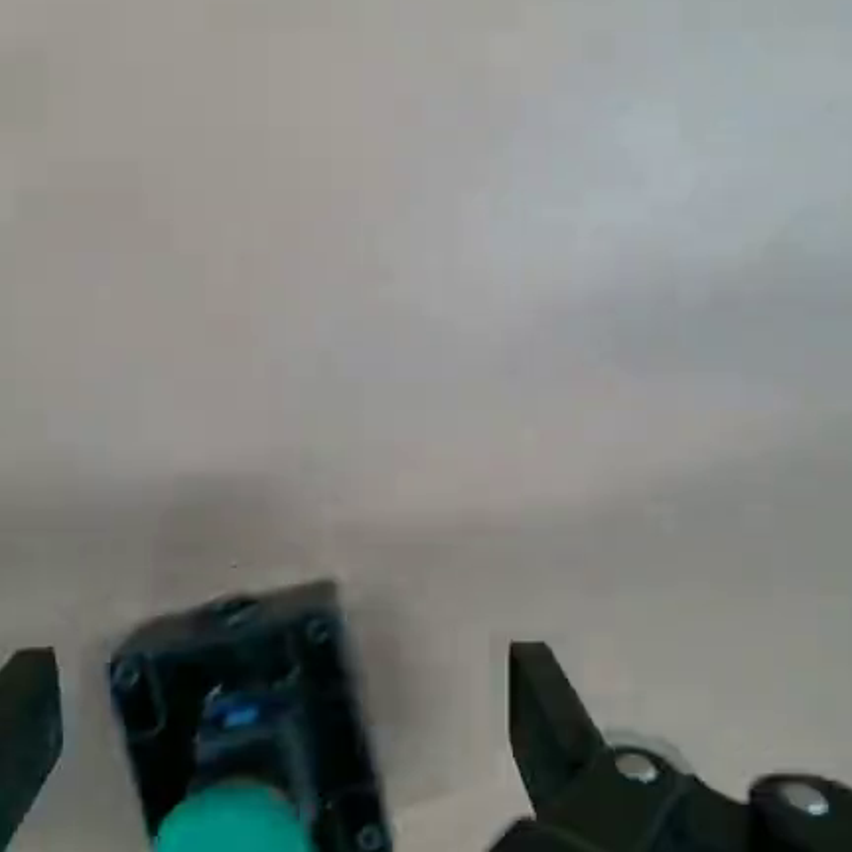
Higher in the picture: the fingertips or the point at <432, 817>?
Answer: the fingertips
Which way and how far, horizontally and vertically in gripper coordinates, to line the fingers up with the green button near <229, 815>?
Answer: left 18 millimeters, down 59 millimeters
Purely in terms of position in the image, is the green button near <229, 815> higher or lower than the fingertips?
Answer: lower
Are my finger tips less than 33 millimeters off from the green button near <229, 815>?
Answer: nope
